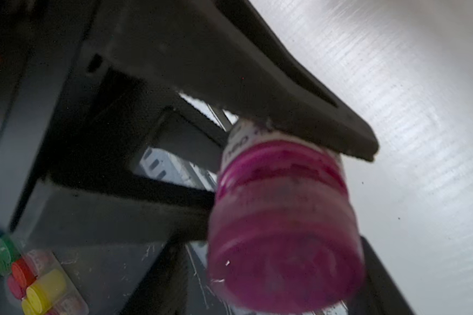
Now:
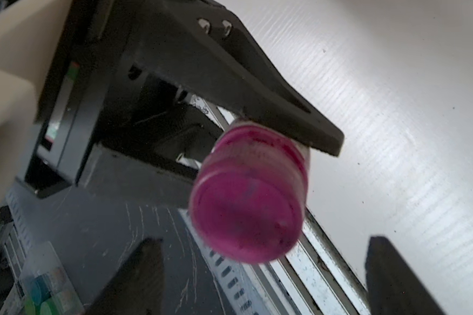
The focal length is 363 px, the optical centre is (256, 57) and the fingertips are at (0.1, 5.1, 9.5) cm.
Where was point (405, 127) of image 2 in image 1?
[429, 105]
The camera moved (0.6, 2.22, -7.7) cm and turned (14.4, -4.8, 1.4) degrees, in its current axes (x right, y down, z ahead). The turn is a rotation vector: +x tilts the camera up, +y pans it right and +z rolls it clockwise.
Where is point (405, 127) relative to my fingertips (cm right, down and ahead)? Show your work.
Match in image 1: (429, 105)
Lens distortion: small
With the camera's turn undone = (429, 105) rotated by (-14.4, 4.8, -1.4) degrees = (484, 203)
Disparity in x = 484 - 405 = 79 px
Pixels from centre = 484 - 256 = 228 px
Depth = (focal length * move right - pixels from centre * move ahead) / disparity = (363 * 0.6 - 228 * (-7.7)) / 79 = (217.8 - (-1755.6)) / 79 = 1973.4 / 79 = 25.0 cm
Right of the camera: about 10.2 cm
Down from the camera: about 4.5 cm
From the fingertips = (right, down, depth) - fingertips = (10.2, 4.5, 25.0) - (0.1, 5.1, 9.5) = (10.1, -0.6, 15.5) cm
Would closing now pinch that exact spot? no
